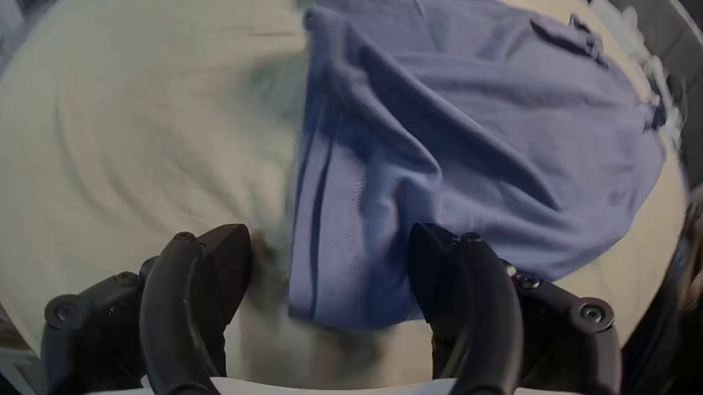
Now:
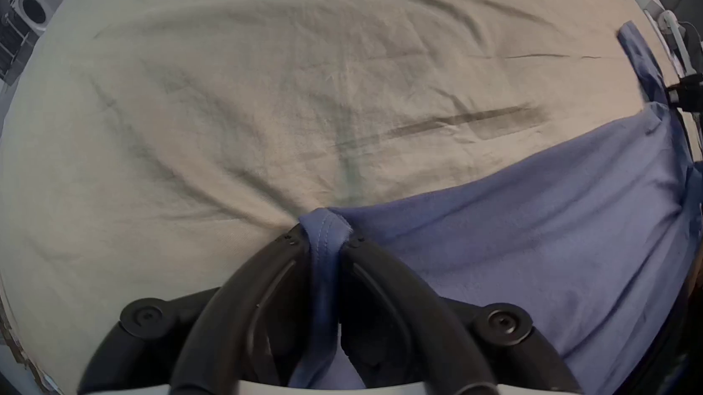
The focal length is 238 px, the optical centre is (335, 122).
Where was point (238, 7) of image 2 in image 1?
out of view
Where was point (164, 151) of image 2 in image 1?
[257, 4]
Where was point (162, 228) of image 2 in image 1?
[240, 38]
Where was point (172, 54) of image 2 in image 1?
out of view
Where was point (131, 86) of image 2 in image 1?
out of view
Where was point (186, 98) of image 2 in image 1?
out of view
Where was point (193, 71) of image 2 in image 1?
out of view
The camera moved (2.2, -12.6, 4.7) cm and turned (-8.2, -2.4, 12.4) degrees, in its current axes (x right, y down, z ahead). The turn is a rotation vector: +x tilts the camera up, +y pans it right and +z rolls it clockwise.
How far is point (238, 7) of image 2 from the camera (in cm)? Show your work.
Match in image 1: out of view, so can't triangulate
Estimated depth ≈ 16.4 cm
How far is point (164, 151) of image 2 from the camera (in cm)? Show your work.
Match in image 1: (257, 4)
Lens distortion: too large to triangulate
Estimated depth ≈ 12.0 cm
